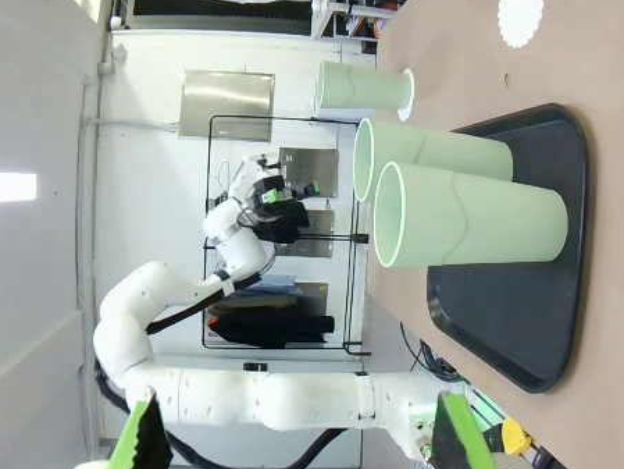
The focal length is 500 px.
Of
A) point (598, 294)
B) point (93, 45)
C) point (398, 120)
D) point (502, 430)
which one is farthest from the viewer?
point (93, 45)

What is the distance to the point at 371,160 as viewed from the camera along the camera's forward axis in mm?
493

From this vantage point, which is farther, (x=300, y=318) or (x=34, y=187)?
(x=300, y=318)

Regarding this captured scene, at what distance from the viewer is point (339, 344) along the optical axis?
3936 mm

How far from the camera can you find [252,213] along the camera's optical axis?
44.12 inches

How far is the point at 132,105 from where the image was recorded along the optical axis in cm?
423.6

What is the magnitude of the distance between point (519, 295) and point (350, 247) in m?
3.57

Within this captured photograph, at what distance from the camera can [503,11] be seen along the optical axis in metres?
0.52

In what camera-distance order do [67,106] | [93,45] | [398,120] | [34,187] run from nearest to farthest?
[398,120] → [34,187] → [67,106] → [93,45]

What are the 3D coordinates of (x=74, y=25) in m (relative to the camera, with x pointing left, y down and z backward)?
(1.850, -1.673, -3.449)

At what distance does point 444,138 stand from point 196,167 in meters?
3.94

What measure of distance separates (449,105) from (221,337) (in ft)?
11.22

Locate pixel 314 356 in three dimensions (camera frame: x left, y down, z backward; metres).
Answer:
(-0.025, 0.972, -3.937)

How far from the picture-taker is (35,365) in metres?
3.09

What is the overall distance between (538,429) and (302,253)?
362.6 cm

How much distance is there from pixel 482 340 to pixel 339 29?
377.6 centimetres

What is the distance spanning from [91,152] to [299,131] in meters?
1.81

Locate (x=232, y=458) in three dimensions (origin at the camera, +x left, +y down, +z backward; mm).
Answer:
(686, 1951, -4072)

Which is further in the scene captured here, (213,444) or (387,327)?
(213,444)

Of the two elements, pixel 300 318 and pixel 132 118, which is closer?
pixel 300 318

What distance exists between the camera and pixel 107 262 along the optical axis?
419.6 cm

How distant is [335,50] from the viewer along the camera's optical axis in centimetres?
426.0

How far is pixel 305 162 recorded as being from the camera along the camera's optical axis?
4256 millimetres
